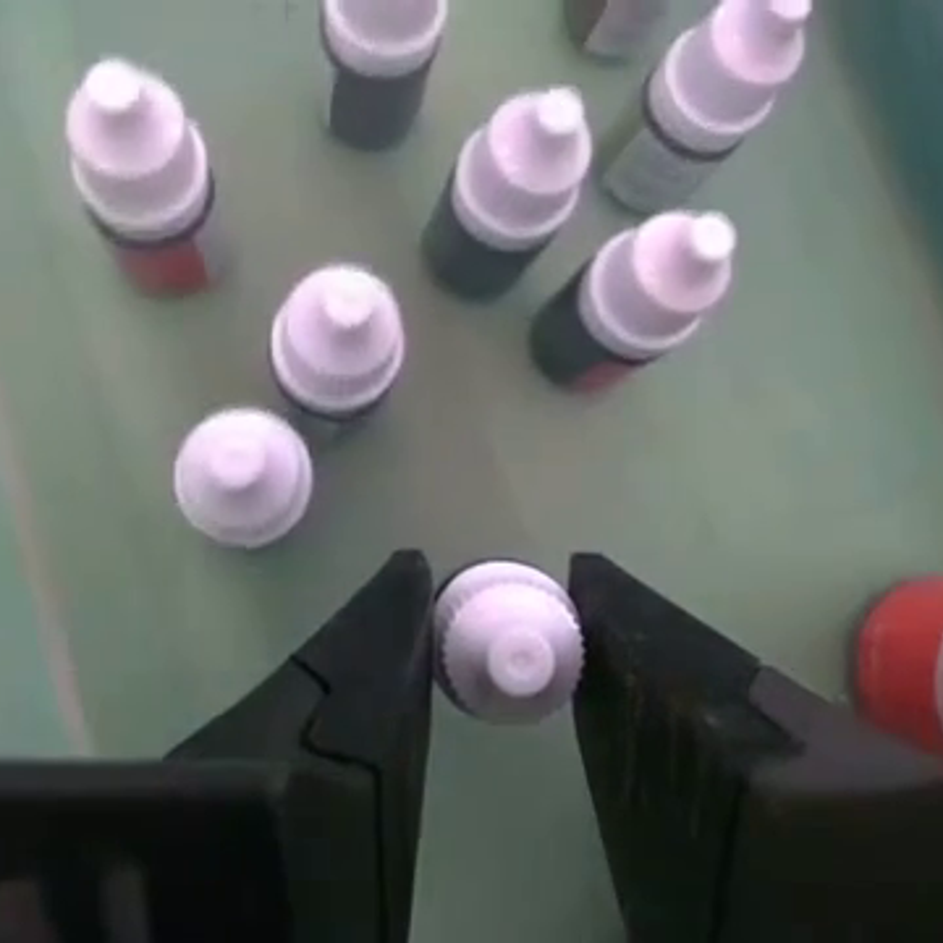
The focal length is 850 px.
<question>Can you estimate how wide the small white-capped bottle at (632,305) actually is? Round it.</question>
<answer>Maybe 2 cm.</answer>
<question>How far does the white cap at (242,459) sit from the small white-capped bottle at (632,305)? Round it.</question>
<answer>Looks like 6 cm.</answer>
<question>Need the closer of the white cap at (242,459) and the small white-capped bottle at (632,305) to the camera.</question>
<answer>The nearer one is the white cap.</answer>
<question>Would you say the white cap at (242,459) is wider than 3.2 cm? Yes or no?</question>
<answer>no</answer>
